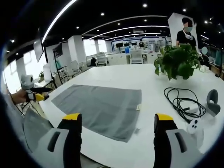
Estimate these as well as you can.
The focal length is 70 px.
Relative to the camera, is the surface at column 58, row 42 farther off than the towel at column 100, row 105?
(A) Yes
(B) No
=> A
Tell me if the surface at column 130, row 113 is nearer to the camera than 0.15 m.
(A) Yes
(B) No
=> B
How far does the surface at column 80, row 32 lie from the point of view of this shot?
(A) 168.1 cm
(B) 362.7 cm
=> B
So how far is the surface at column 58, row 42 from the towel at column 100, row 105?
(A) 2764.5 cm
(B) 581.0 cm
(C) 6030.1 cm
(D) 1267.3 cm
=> B
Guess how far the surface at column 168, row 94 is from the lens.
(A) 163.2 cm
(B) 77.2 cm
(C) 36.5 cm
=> C
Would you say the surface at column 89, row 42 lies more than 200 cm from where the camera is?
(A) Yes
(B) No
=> A
